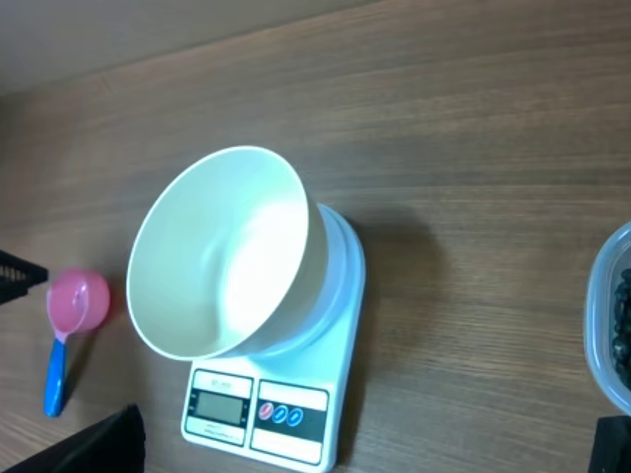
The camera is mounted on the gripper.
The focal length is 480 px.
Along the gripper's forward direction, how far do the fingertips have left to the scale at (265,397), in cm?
Around 23.2 centimeters forward.
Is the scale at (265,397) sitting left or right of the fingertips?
The scale at (265,397)? left.
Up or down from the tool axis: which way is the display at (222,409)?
Move the gripper down.
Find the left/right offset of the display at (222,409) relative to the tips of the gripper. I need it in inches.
Looks like 5.1 inches to the left.
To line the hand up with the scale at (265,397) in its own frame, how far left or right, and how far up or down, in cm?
The gripper should go 9.1 centimeters to the left and 18.6 centimeters down.
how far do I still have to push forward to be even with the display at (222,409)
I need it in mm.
Still 240 millimeters.
